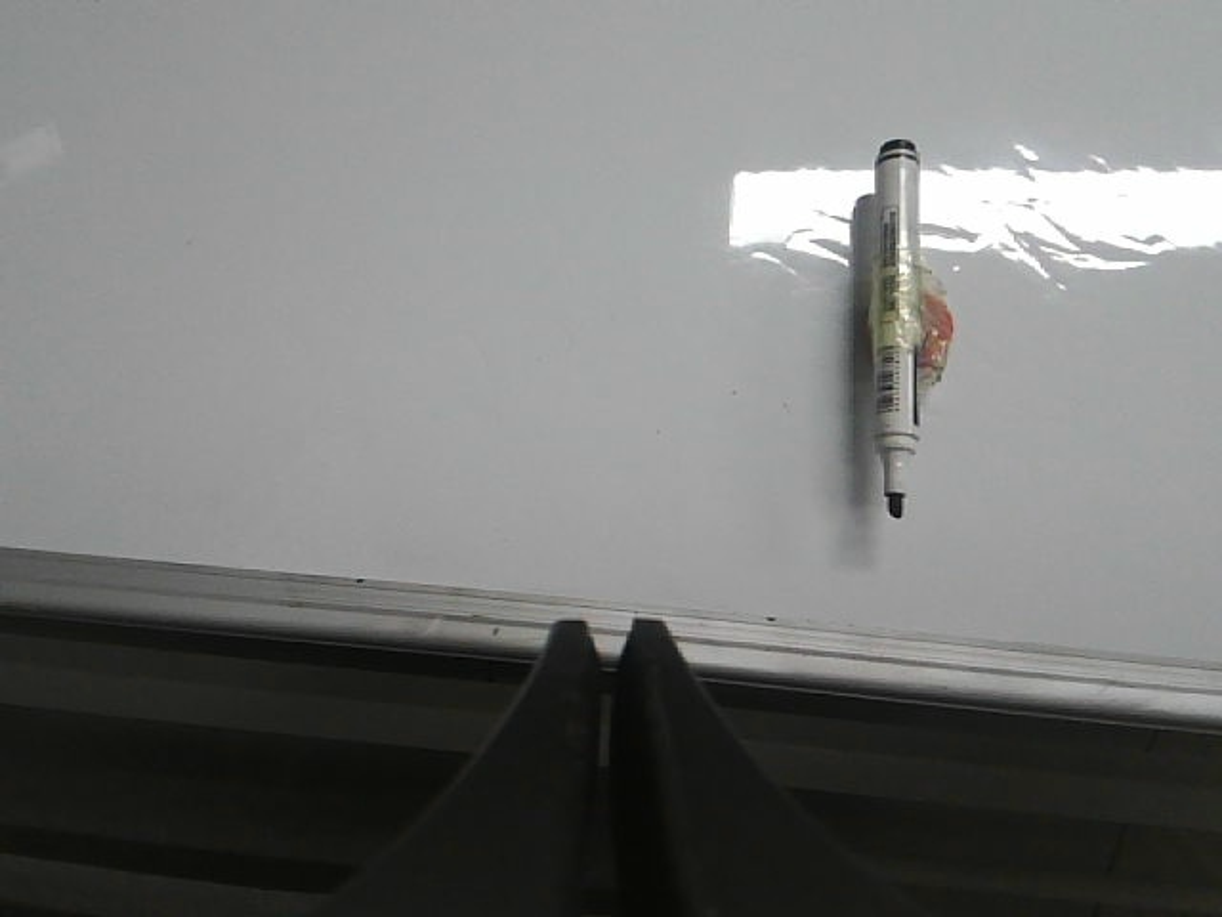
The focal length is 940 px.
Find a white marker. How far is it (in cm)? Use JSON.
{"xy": [898, 167], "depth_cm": 33.3}
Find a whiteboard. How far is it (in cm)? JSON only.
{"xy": [455, 295], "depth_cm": 34.7}
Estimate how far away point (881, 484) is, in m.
0.326
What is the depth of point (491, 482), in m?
0.325
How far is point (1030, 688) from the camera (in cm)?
30.2
